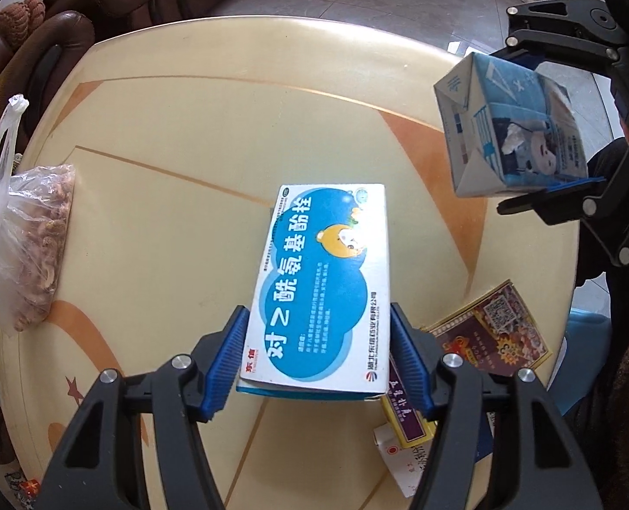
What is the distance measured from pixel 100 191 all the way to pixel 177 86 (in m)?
0.128

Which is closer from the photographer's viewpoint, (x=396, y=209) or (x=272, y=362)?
(x=272, y=362)

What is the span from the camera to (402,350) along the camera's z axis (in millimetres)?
93

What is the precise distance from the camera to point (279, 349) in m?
0.100

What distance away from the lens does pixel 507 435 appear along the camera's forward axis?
5.0cm

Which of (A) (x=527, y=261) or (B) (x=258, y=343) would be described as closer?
(B) (x=258, y=343)

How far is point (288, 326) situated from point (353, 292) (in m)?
0.030

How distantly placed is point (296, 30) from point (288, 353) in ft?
0.930

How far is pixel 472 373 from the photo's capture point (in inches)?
2.70

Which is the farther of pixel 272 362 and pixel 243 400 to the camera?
pixel 243 400

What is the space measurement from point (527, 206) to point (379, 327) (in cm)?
9.2

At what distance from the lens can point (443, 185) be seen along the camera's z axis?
0.169 metres

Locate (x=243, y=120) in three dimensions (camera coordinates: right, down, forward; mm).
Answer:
(-57, -106, 187)

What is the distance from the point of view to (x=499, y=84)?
0.075 meters

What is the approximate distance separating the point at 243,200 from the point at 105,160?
173 mm

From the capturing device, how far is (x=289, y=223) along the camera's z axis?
129 millimetres

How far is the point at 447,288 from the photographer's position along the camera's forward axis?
0.528 feet

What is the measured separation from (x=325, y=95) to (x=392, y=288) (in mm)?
155

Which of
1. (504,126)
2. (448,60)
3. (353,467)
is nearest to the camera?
(504,126)

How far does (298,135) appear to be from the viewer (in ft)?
0.596

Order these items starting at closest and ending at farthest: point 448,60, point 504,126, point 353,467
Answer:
point 504,126
point 353,467
point 448,60

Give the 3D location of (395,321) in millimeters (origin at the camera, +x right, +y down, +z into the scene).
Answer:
(32, 27, 102)

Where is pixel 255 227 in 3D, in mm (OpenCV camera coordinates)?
(-39, -19, 175)
